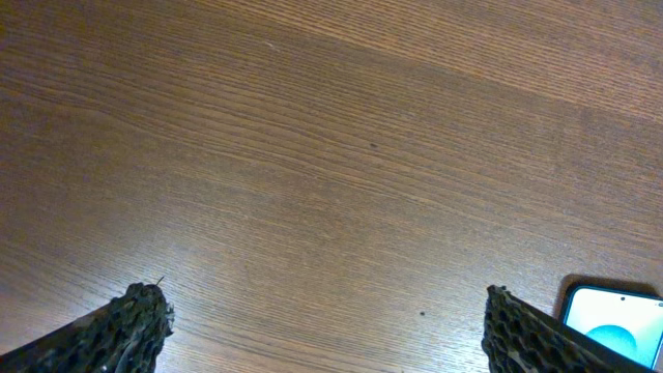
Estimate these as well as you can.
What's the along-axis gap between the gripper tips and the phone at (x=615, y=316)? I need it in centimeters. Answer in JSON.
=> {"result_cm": 12}
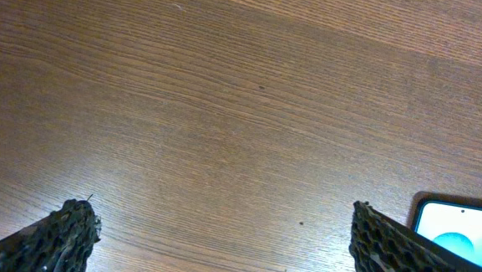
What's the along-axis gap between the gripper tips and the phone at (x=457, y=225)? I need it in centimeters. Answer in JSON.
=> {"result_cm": 12}
